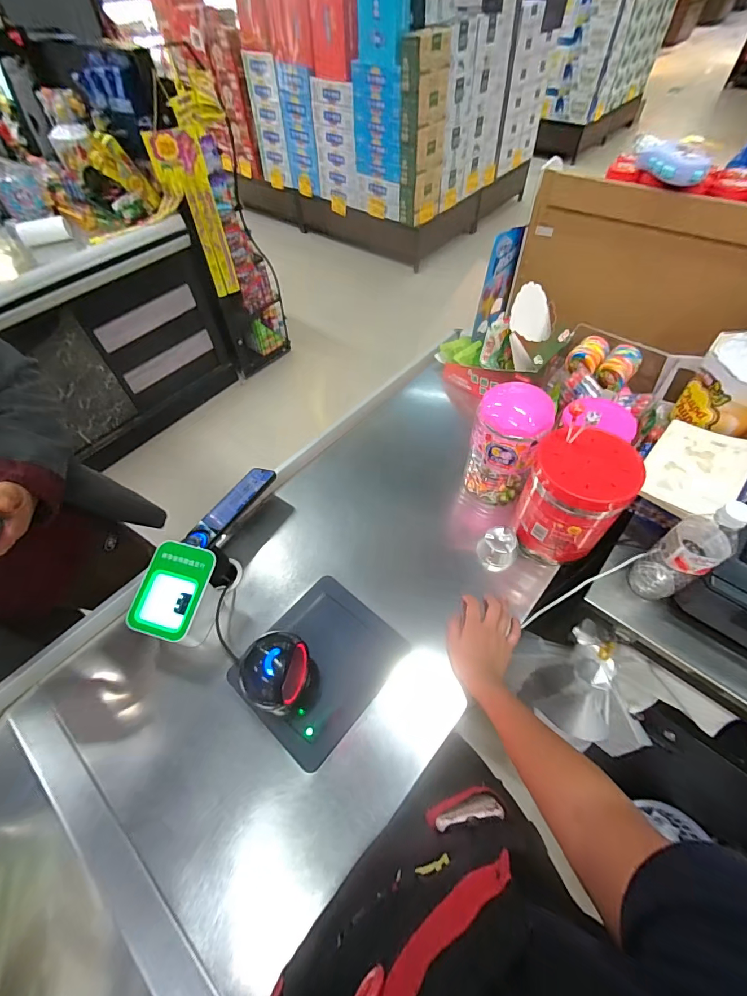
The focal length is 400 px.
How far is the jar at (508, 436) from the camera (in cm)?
75.8
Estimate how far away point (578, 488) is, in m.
0.609
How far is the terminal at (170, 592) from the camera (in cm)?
66.0
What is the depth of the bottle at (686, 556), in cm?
60.1
